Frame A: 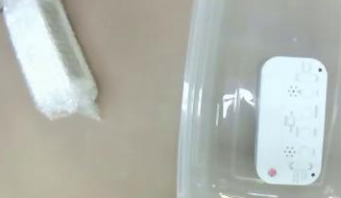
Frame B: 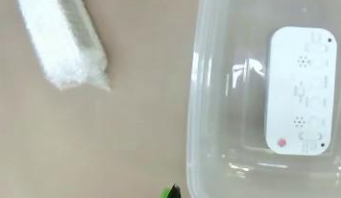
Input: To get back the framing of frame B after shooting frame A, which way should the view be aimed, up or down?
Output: down
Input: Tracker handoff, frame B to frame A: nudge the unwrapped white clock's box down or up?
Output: down
